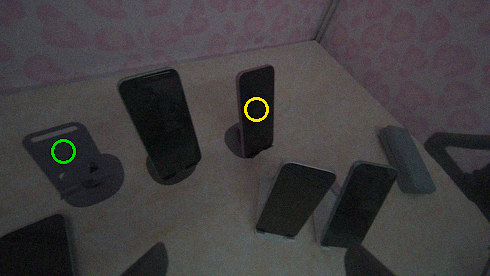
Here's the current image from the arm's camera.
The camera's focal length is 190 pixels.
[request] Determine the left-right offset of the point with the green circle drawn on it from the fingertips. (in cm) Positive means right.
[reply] -23.9
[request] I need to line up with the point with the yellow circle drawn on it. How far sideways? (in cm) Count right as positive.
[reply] +0.4
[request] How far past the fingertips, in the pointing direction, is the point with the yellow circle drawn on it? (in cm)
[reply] 24.8
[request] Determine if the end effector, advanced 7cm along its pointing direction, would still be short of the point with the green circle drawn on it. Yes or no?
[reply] yes
